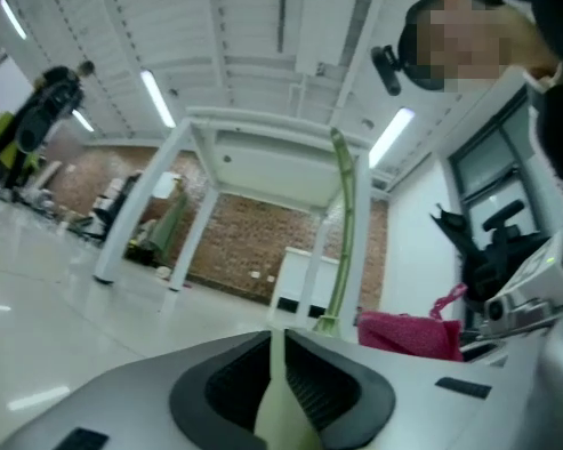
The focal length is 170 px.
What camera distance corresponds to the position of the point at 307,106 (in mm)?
2462

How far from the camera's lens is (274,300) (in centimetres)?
194.4

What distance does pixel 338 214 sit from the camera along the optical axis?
9.917ft

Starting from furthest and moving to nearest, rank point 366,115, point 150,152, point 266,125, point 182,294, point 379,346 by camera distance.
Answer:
point 150,152
point 366,115
point 182,294
point 266,125
point 379,346

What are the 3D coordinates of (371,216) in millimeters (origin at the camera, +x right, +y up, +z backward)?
(1709, 188, -3092)

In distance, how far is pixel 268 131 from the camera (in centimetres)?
62.4

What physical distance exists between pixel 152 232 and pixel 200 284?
100.6 centimetres

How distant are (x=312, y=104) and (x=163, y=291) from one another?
2.923m

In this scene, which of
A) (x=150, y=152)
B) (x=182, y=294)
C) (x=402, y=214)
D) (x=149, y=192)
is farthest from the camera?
(x=150, y=152)

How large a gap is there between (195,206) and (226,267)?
123.6 cm

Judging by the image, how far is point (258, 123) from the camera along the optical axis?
631 mm

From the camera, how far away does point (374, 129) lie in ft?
8.152

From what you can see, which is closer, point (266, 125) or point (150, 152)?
point (266, 125)

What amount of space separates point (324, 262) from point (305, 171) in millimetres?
1646

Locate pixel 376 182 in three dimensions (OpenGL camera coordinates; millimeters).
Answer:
(1989, 936, -3393)

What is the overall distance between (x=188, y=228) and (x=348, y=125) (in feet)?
10.210

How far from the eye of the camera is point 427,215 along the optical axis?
6.822 feet

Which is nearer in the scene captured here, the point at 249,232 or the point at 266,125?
the point at 266,125

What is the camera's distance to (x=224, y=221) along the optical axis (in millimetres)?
2757

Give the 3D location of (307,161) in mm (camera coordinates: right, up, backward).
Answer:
(99, 242, -642)

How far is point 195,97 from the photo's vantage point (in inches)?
103.12

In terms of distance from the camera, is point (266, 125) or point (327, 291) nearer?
point (266, 125)

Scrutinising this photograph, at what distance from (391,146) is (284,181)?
283.6cm
